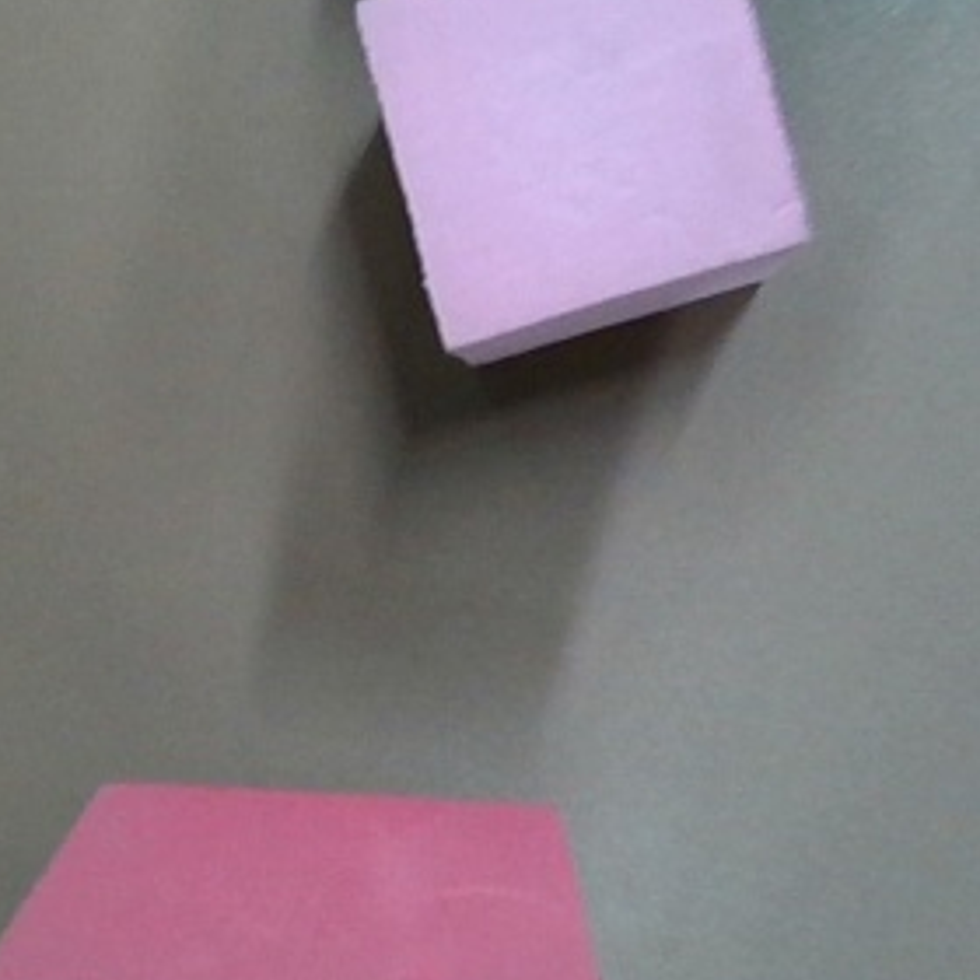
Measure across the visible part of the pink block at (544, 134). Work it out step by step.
Real size ≈ 6.1 cm
Endpoints: (399, 176), (769, 70)
Size in pixels = sqrt((769 - 399)^2 + (176 - 70)^2) = 385 px
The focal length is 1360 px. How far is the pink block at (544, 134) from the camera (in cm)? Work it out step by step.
Depth = focal length * real size / size in pixels = 1360 * 6.1 / 385 = 21.5 cm
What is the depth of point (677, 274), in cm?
21.9
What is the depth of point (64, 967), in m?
0.129
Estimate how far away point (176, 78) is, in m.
0.289
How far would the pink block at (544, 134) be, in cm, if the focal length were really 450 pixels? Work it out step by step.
Depth = focal length * real size / size in pixels = 450 * 6.1 / 385 = 7.1 cm
